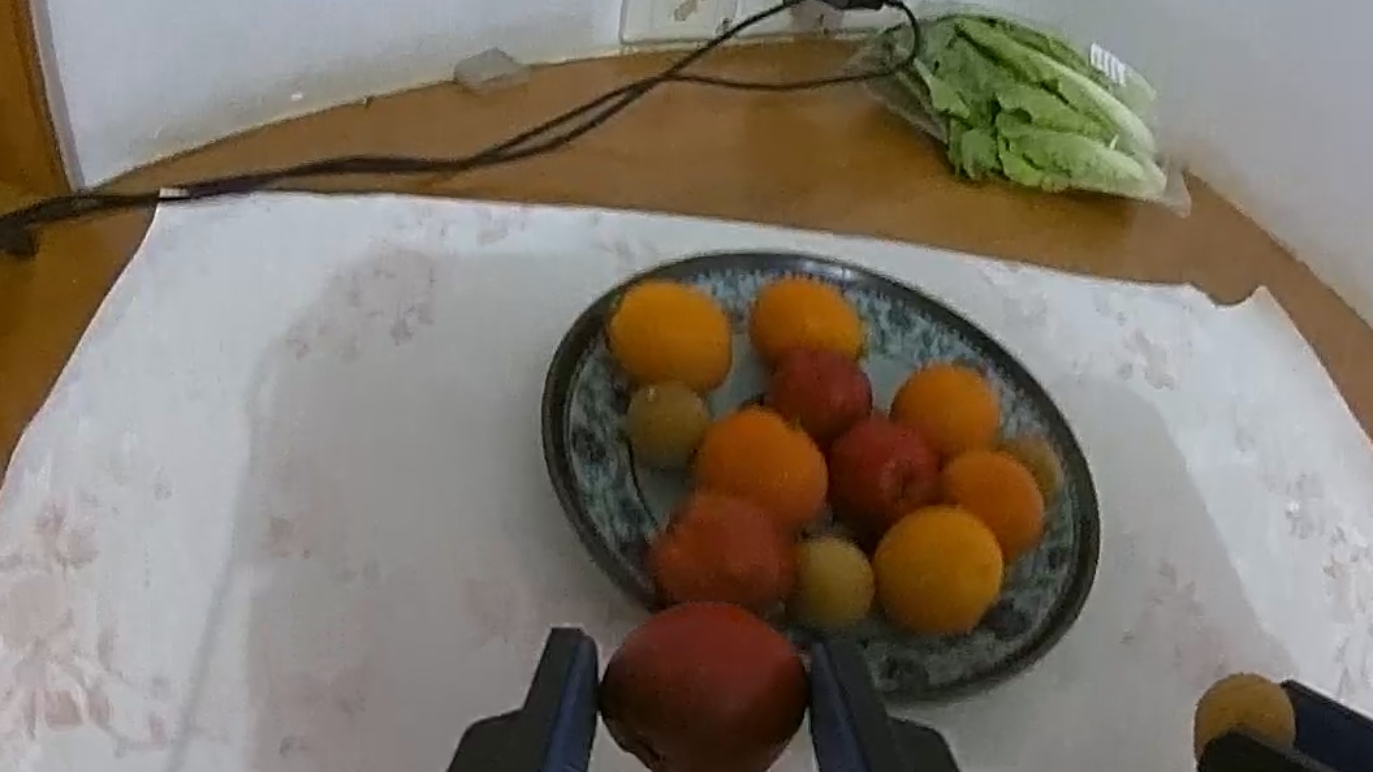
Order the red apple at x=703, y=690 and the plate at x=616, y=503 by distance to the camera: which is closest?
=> the red apple
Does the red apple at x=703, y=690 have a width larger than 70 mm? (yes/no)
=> no
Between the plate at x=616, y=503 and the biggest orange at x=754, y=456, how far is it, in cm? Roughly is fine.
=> about 4 cm
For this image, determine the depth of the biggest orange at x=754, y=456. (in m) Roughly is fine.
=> about 0.20 m
